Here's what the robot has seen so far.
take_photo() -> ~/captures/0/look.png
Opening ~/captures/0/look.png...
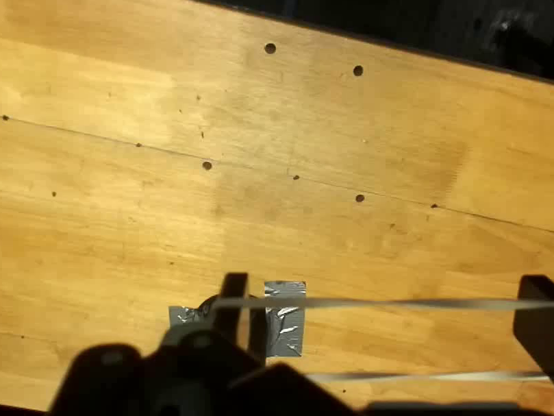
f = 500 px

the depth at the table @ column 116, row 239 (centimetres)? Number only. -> 56.4
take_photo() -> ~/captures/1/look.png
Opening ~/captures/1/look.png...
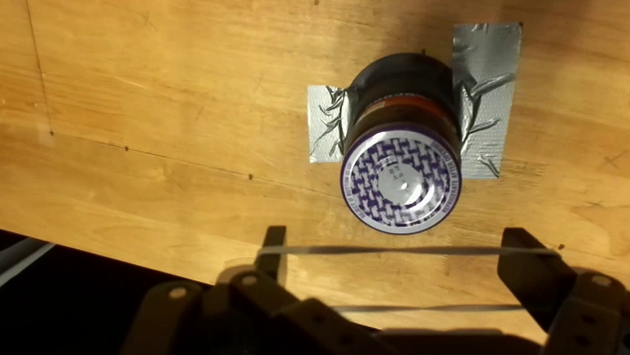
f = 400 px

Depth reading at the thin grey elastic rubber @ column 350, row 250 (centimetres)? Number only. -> 40.7
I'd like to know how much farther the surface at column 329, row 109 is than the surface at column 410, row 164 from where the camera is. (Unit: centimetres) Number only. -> 13.9
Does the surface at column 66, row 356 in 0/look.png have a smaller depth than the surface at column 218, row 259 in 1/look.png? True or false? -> false
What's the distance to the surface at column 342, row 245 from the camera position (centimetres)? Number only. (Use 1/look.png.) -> 40.9
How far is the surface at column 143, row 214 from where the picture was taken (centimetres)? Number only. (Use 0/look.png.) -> 54.4
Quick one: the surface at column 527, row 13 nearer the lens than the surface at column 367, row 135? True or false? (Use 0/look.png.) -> false
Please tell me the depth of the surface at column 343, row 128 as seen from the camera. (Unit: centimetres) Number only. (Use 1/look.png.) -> 35.7
